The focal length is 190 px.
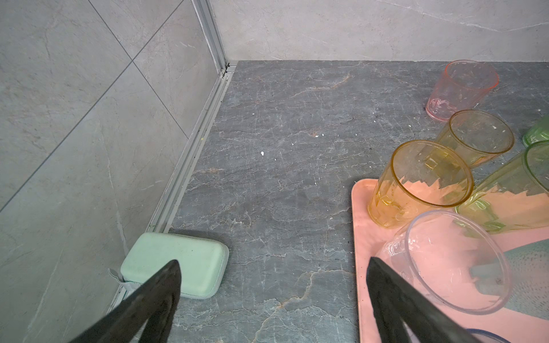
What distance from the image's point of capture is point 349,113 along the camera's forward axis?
462 mm

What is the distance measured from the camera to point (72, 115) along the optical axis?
27.6 cm

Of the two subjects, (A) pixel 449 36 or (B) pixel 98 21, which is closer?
(B) pixel 98 21

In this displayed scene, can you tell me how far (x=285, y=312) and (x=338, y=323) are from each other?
0.08m

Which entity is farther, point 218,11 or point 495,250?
point 218,11

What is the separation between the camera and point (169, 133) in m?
0.47

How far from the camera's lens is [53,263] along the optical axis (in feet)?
0.90

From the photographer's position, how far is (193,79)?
1.753ft

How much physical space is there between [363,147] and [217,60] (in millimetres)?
525

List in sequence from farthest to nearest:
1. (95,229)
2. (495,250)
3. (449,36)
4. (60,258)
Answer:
(449,36) > (95,229) > (60,258) > (495,250)

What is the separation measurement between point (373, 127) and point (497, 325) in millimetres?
336

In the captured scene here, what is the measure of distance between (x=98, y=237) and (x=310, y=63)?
0.62 meters

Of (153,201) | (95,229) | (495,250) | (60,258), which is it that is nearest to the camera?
(495,250)

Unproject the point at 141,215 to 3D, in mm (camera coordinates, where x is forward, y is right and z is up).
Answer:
(411, -285, -105)

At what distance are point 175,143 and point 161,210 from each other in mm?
157

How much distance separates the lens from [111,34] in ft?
1.04

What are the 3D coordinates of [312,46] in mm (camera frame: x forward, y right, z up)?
(570, 113, 325)

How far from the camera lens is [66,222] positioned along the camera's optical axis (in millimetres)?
283

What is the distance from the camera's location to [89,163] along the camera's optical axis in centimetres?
30.4

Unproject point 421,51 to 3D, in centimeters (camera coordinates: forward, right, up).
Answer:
(52.8, 40.4, 28.6)

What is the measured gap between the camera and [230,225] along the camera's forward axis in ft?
1.18

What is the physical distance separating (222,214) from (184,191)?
10.2cm

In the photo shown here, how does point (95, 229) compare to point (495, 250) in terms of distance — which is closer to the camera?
point (495, 250)
